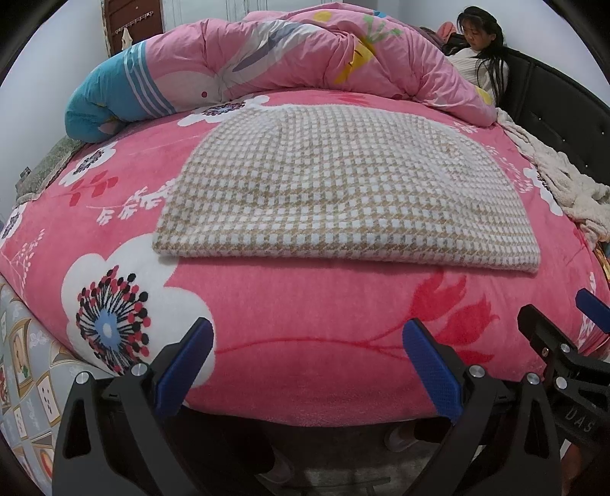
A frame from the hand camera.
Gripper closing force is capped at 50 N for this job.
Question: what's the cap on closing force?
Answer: 50 N

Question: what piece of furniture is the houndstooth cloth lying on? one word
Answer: Bed

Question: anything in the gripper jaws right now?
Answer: No, nothing held

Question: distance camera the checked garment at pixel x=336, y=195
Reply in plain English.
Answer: Close to 23.1 cm.

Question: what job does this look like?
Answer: Folding a garment

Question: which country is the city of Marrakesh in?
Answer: Marrakesh is in Morocco.

